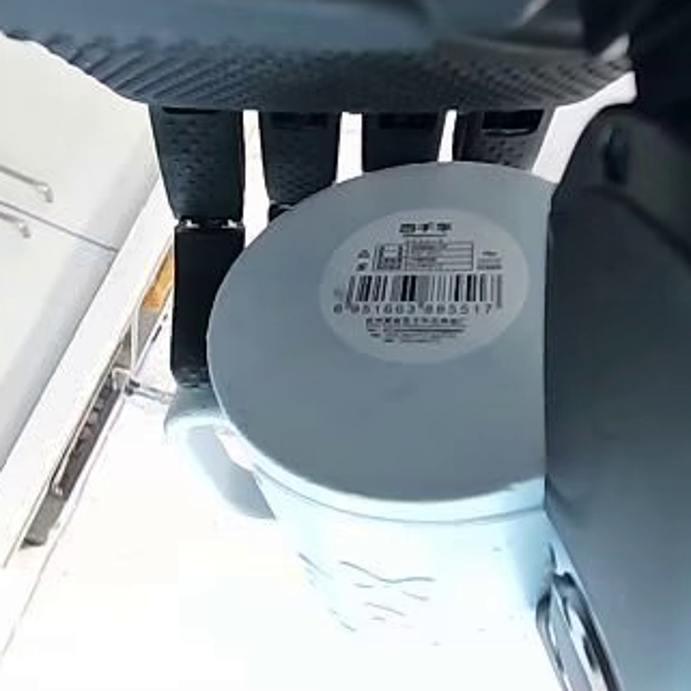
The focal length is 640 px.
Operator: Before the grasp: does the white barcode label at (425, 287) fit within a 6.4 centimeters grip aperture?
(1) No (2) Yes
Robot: 2
